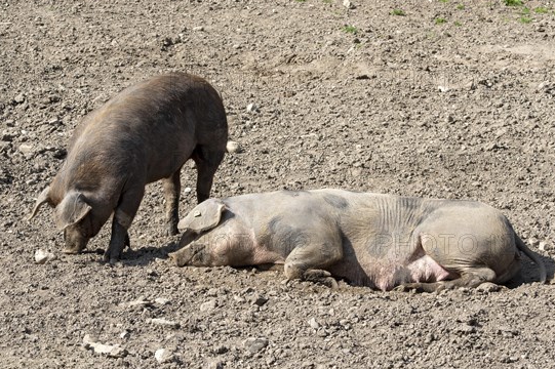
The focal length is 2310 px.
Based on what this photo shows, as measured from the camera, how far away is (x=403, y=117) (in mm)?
23355

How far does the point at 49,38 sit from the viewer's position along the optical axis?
2728 cm

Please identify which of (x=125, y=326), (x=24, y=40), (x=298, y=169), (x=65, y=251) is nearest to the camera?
(x=125, y=326)

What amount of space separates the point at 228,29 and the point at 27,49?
290 centimetres

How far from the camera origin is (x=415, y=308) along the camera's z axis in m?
15.7

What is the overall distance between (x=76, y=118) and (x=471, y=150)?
404 centimetres

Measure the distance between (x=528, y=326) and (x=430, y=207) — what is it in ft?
8.90

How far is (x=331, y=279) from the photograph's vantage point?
16908 millimetres

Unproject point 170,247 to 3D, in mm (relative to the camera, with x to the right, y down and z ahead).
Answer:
(-856, 506, 18500)

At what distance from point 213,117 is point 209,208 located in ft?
6.99

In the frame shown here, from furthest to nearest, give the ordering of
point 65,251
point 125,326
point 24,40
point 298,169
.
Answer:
point 24,40 > point 298,169 > point 65,251 > point 125,326

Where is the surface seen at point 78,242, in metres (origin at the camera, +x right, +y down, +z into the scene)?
(-1.53, 0.44, 17.69)

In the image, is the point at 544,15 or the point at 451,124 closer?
the point at 451,124

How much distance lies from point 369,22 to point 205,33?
2.05 m

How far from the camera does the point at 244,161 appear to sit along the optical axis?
854 inches

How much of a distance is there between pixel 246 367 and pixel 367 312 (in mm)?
1839

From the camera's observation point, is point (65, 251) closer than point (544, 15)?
Yes

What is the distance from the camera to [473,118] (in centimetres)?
2314

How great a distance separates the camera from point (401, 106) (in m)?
23.9

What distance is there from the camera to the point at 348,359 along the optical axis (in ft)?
46.2

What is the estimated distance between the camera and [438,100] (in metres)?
24.1

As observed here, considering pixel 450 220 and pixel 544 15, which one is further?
pixel 544 15

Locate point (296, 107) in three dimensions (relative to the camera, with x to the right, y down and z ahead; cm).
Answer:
(20, -80, 2396)
